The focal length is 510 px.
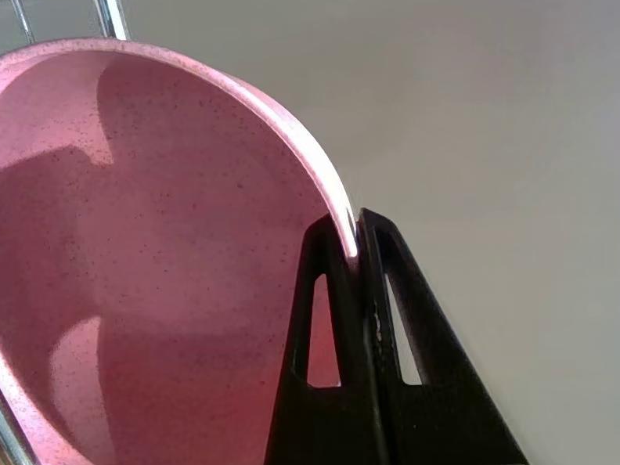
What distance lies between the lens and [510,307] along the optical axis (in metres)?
0.280

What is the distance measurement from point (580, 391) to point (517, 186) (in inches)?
4.72

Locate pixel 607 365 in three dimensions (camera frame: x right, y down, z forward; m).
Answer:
(0.165, 0.074, 0.278)

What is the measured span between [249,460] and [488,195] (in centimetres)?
19.0

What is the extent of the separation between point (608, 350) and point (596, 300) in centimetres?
2.9

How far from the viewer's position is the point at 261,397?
0.533ft

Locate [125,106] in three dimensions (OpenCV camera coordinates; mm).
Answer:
(-53, -36, 147)

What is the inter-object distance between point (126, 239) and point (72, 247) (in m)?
0.019

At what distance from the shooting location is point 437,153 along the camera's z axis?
271 mm

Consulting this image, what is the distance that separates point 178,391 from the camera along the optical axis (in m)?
0.172

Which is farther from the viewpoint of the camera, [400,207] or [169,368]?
[400,207]

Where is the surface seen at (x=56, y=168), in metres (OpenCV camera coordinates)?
(-0.081, -0.020, 0.162)

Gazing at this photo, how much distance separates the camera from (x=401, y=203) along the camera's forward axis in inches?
10.63

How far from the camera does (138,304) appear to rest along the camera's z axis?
0.587 feet

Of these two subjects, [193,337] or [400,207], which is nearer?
[193,337]

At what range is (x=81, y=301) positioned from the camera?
17.7cm

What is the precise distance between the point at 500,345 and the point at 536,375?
0.085 ft

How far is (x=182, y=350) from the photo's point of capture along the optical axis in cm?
17.8

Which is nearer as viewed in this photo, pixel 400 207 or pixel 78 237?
pixel 78 237

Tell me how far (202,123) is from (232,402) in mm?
90

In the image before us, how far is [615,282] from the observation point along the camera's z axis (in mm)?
279
